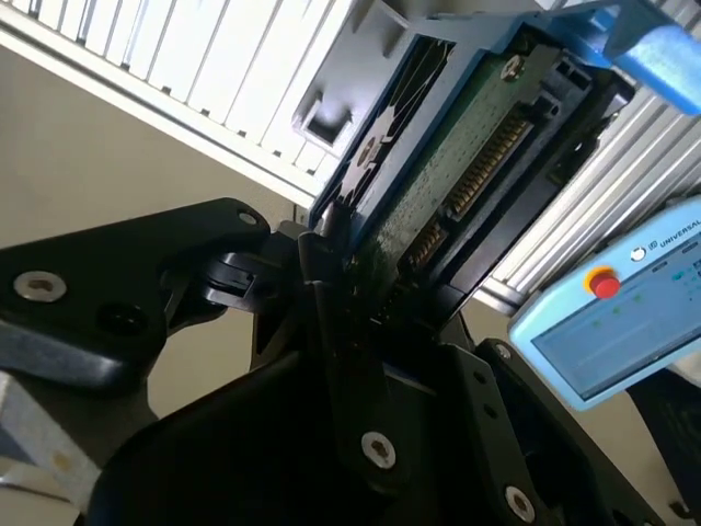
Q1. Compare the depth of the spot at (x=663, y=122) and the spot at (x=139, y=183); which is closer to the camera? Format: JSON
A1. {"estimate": "spot at (x=663, y=122)"}

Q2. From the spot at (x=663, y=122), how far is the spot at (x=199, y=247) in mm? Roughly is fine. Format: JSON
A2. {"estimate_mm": 510}

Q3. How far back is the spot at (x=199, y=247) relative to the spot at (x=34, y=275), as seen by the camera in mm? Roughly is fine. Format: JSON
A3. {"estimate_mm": 27}

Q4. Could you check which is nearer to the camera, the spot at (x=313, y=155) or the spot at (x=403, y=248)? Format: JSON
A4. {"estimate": "spot at (x=403, y=248)"}

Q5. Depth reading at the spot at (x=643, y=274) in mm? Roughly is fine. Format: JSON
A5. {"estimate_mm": 496}

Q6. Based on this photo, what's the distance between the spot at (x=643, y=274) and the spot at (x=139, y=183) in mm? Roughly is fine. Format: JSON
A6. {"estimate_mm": 1309}

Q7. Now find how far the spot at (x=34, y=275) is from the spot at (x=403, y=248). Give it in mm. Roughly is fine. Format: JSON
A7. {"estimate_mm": 76}

